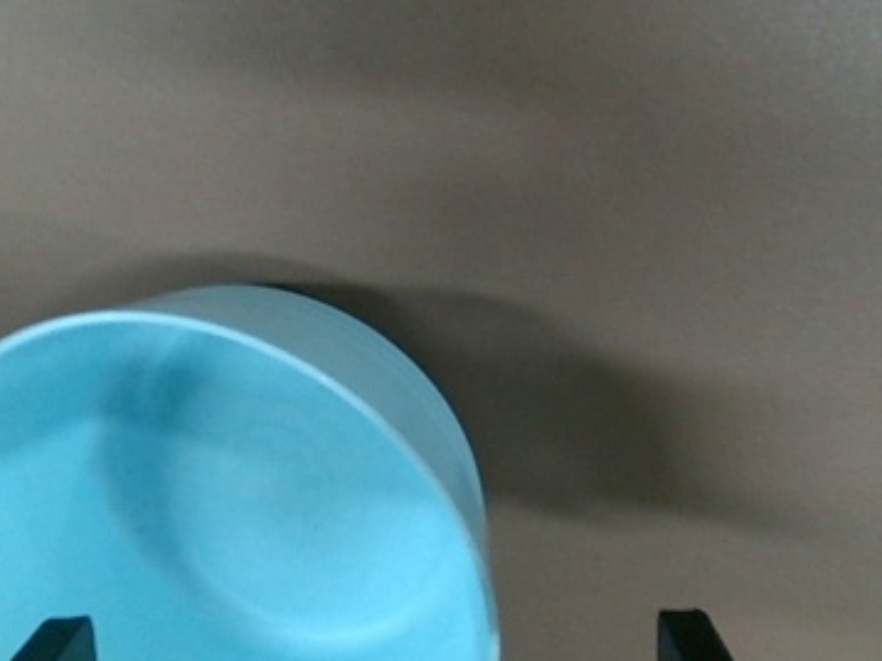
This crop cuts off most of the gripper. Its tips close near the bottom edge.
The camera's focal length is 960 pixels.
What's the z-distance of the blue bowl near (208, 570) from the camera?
23.6 cm
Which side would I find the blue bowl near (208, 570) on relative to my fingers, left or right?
Left
